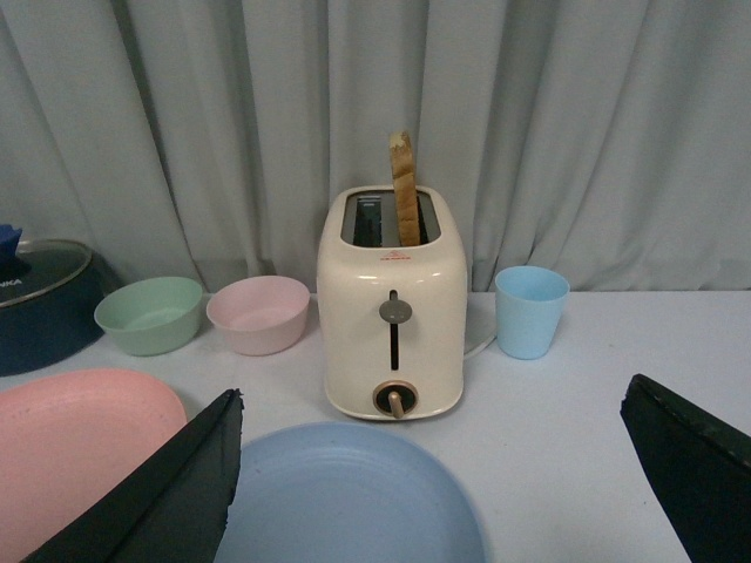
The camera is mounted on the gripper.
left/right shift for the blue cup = Right: 14.4 cm.
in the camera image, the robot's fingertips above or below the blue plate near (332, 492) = Above.
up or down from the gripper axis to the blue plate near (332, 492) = Down.
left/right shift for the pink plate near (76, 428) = Left: 28.4 cm.
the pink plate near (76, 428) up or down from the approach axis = Down.
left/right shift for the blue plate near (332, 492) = Left: 4.3 cm.
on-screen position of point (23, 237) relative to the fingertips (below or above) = Above.
